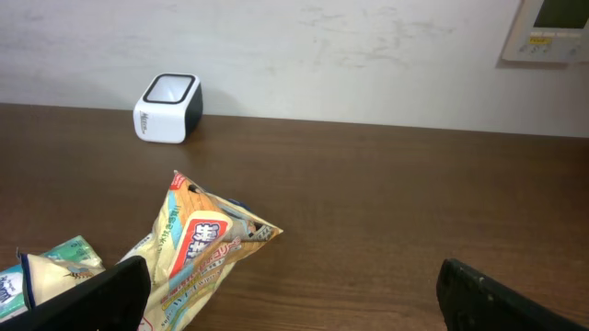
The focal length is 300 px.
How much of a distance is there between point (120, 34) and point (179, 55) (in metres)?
0.117

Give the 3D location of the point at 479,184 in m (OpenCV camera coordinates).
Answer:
(0.278, 0.030, 0.440)

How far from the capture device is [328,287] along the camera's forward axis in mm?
279

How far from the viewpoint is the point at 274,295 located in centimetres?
26.9

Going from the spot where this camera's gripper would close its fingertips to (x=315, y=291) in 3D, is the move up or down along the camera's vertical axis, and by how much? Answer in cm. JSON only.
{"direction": "down", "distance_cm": 8.2}

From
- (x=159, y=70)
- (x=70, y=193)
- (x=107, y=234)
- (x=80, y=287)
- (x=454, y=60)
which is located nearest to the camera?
(x=80, y=287)

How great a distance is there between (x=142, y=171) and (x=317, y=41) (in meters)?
0.369

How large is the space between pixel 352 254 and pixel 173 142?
35.5 cm

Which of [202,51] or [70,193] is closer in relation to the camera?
[70,193]

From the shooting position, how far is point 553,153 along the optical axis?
1.757 feet

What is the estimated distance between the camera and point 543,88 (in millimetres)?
555

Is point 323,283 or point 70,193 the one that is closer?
point 323,283

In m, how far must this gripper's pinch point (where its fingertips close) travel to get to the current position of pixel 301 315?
0.185

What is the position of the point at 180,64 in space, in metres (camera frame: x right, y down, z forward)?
(-0.218, -0.195, 0.583)

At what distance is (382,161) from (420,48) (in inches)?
8.93

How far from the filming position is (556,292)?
0.926 feet

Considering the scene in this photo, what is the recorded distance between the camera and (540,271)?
0.304 metres

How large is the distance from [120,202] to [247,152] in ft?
0.656

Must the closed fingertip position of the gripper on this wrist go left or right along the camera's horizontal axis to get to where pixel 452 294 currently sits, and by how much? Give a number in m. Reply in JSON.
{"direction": "right", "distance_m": 0.047}

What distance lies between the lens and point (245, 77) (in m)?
0.586

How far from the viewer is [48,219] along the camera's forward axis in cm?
34.2

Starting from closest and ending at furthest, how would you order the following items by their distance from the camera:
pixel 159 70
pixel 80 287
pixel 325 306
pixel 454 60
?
pixel 80 287 → pixel 325 306 → pixel 454 60 → pixel 159 70

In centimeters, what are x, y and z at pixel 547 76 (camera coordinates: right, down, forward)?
(47.0, -16.1, 54.4)

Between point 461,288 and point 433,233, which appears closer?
point 461,288

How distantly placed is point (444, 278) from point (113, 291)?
9.4 centimetres

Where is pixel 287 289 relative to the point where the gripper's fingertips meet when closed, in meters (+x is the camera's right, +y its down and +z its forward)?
(-0.004, 0.081, 0.180)

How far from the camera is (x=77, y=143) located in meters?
0.501
